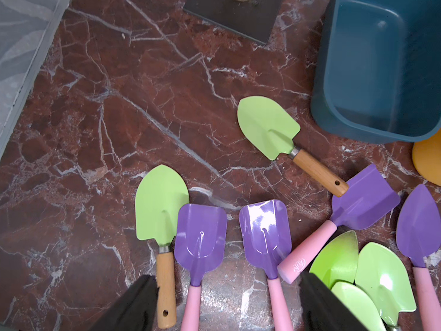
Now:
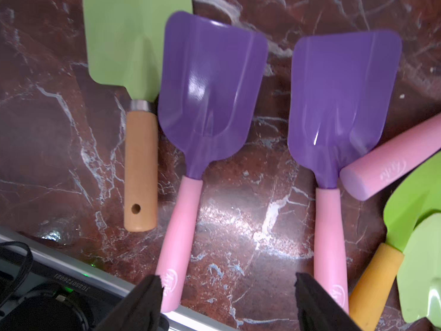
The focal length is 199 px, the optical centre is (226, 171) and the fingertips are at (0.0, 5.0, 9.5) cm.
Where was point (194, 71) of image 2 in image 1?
[192, 229]
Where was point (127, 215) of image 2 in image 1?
[160, 318]
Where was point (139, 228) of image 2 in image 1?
[168, 326]
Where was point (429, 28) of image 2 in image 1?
[302, 188]
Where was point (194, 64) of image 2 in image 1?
[192, 225]
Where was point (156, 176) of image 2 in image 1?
[174, 289]
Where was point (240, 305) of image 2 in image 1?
out of view
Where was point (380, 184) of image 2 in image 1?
[294, 274]
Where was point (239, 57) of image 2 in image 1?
[214, 220]
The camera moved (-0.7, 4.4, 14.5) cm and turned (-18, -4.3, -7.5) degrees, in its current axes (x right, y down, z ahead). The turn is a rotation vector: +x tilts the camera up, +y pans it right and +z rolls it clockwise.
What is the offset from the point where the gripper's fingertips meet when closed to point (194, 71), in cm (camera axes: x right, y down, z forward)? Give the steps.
Same point in image 1: (192, 229)
Lens distortion: small, but non-square pixels can throw off triangulation
Estimated depth ≈ 14.0 cm
Right of the camera ≈ -2.3 cm
Down from the camera ≈ -6.6 cm
From the fingertips = (right, down, depth) − fingertips = (-2.3, -6.6, 14.0) − (0.0, 5.0, 9.5) = (-2.3, -11.6, 4.5) cm
Between the fingers? no
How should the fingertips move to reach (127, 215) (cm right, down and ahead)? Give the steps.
Same point in image 1: (160, 318)
Lens distortion: small
Corrected for the turn = (160, 318) rotated by (18, 4.3, 7.5) degrees = (173, 229)
Disparity in x = 173 − 127 = 46 px
Pixels from centre = 173 − 226 = -53 px
Depth = (focal length × move right − pixels from centre × move ahead) ÷ disparity = (199 × (-0.7) − (-53) × 14.5) ÷ 46 = (-139.3 − (-768.5)) ÷ 46 = 629.2 ÷ 46 = 13.7 cm
Right of the camera = (x − centre x) × depth ÷ focal length = (127 − 226) × 13.7 ÷ 199 = -6.8 cm
Down from the camera = (y − centre y) × depth ÷ focal length = (215 − 171) × 13.7 ÷ 199 = 3.0 cm
From the fingertips = (right, down, depth) − fingertips = (-6.8, 3.0, 13.7) − (0.0, 5.0, 9.5) = (-6.8, -2.0, 4.2) cm
Between the fingers? no
